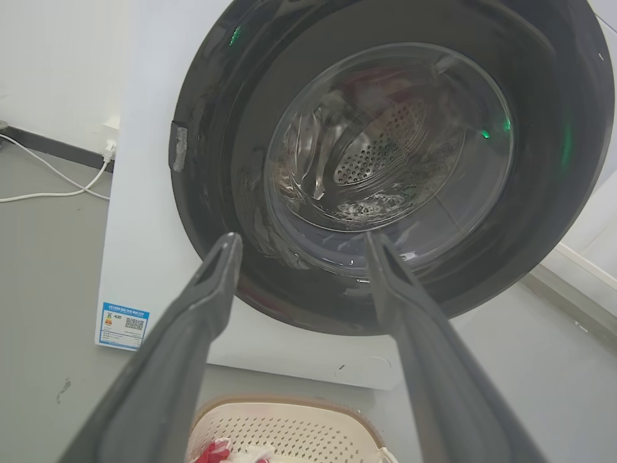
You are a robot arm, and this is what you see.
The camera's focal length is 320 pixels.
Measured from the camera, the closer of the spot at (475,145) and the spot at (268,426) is the spot at (475,145).
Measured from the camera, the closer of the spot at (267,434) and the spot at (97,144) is the spot at (267,434).
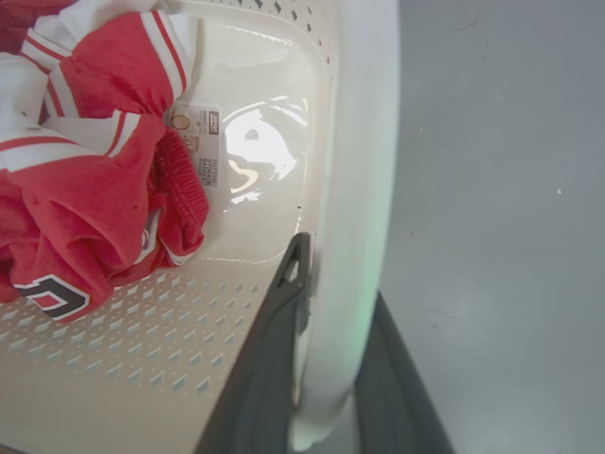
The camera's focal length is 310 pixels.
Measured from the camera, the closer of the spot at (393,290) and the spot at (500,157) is the spot at (500,157).
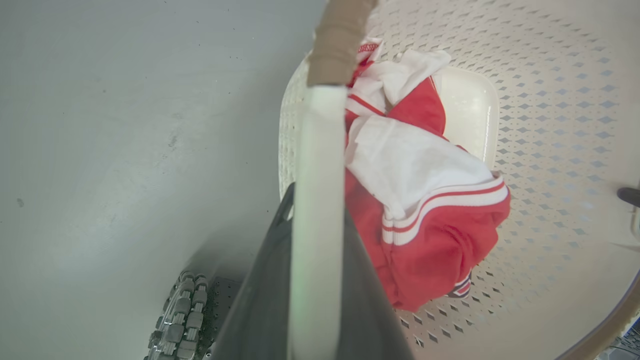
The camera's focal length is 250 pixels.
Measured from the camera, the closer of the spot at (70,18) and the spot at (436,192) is the spot at (436,192).
